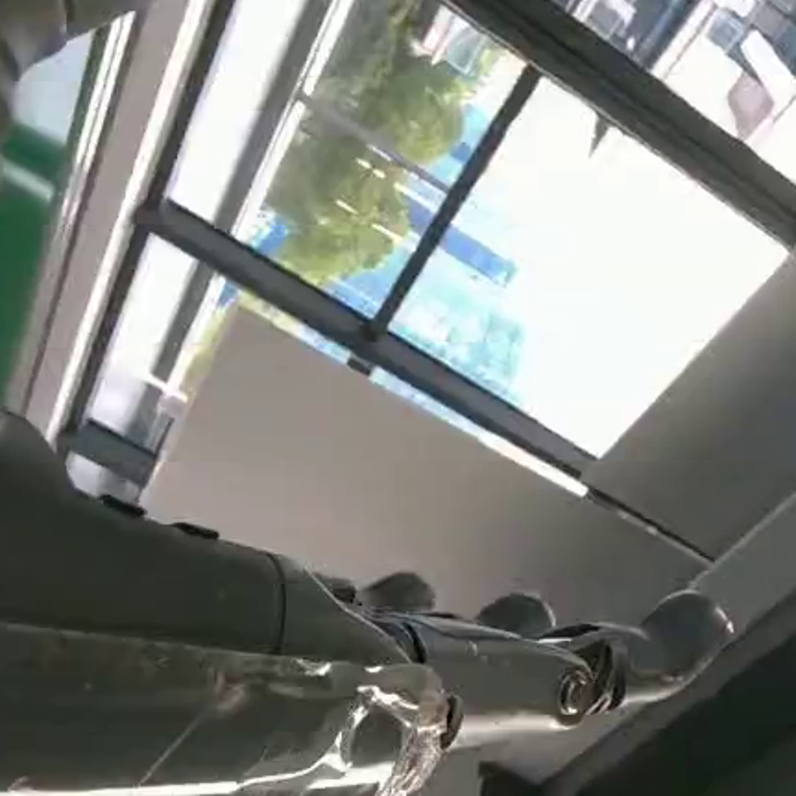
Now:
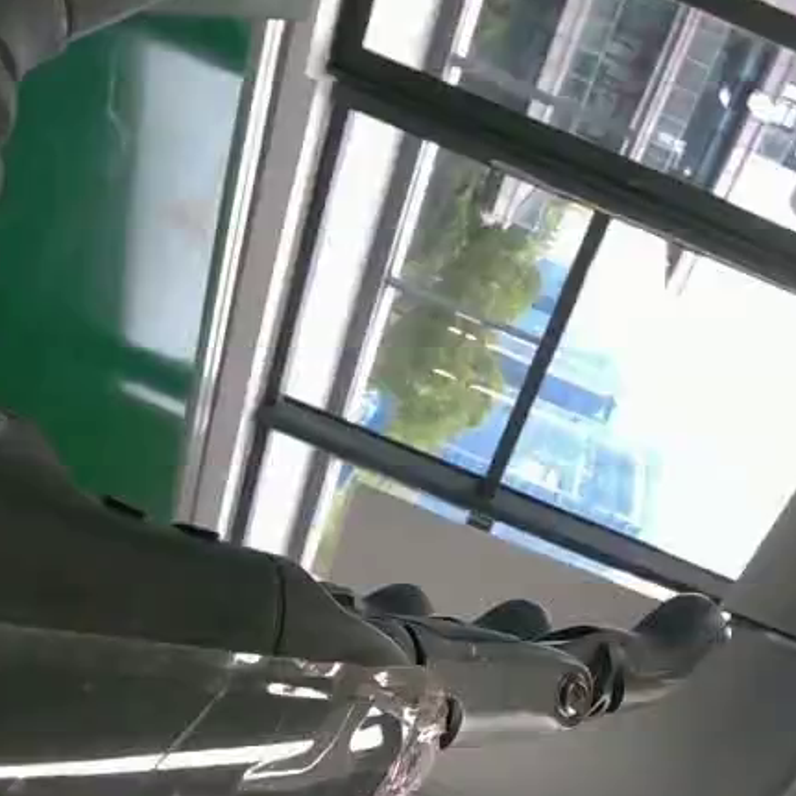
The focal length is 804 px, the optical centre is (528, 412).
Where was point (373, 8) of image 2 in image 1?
out of view
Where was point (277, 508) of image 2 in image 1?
[151, 318]
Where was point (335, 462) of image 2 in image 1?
[217, 279]
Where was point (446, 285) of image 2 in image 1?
[361, 112]
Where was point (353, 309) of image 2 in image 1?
[257, 118]
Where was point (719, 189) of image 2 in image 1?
[658, 67]
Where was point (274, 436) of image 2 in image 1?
[152, 240]
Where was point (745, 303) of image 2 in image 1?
[659, 192]
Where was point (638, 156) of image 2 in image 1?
[584, 14]
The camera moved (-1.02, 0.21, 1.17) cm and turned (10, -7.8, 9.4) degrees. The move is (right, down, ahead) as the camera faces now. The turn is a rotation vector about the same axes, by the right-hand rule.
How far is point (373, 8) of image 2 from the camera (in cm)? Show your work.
Same point in image 1: out of view, so can't triangulate
Depth by eye ≈ 282.0 cm
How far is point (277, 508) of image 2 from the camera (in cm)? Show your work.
Same point in image 1: (151, 318)
Lens distortion: small
Without the rotation = (151, 318) rotated by (-10, 7.8, -9.4) degrees = (278, 511)
Parallax in y = 511 - 508 = 3 px, too small to triangulate
Depth by eye ≈ 352.4 cm
